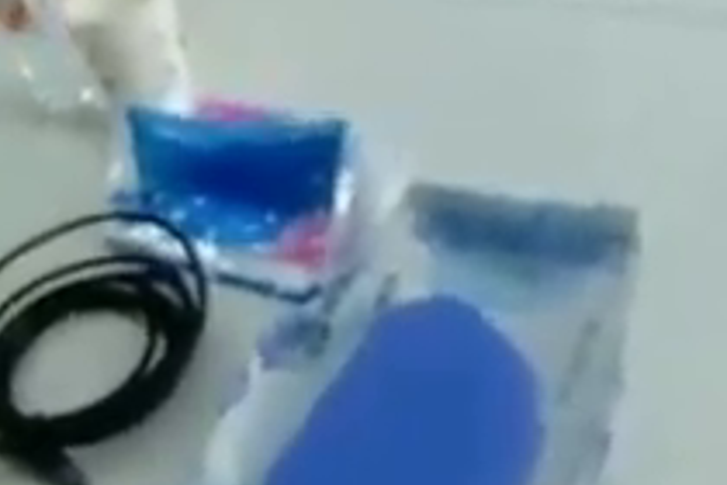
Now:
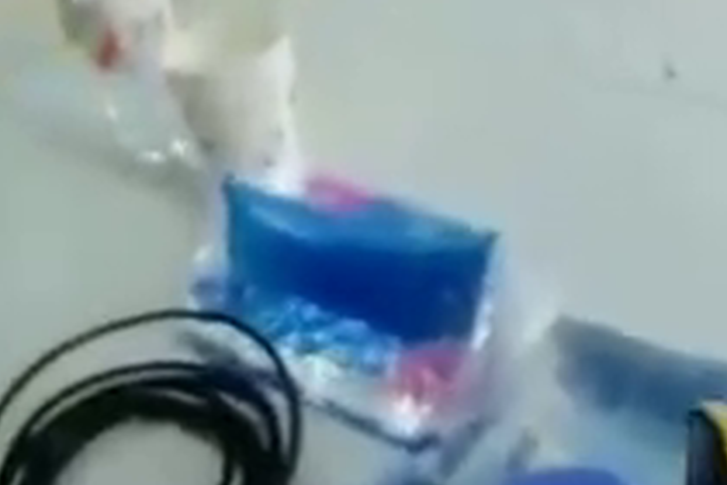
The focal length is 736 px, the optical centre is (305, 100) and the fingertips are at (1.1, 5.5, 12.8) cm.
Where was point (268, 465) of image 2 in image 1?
[183, 327]
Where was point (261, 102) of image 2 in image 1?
[153, 43]
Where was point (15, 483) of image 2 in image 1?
out of view
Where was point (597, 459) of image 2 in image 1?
[450, 289]
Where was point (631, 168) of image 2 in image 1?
[479, 65]
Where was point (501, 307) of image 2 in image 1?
[360, 180]
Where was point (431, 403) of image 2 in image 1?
[311, 263]
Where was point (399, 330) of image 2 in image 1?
[277, 208]
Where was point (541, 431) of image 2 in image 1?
[403, 273]
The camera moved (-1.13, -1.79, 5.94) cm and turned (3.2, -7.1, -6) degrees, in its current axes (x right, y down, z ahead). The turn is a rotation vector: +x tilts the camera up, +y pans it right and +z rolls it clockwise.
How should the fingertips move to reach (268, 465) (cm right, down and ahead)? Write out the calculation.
Match in image 1: (183, 327)
Lens distortion: too large to triangulate
Depth by eye: about 21.5 cm
Right of the camera: about -1.2 cm
Down from the camera: about 11.7 cm
From the fingertips = (right, down, depth) - fingertips = (-1.2, 11.7, 21.5) - (1.1, 5.5, 12.8) = (-2.3, 6.2, 8.7) cm
Between the fingers? no
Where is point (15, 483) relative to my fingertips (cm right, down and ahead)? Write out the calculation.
Match in image 1: out of view, so can't triangulate
Depth by eye: about 22.4 cm
Right of the camera: about -10.4 cm
Down from the camera: about 13.8 cm
From the fingertips = (right, down, depth) - fingertips = (-10.4, 13.8, 22.4) - (1.1, 5.5, 12.8) = (-11.5, 8.3, 9.6) cm
Between the fingers? no
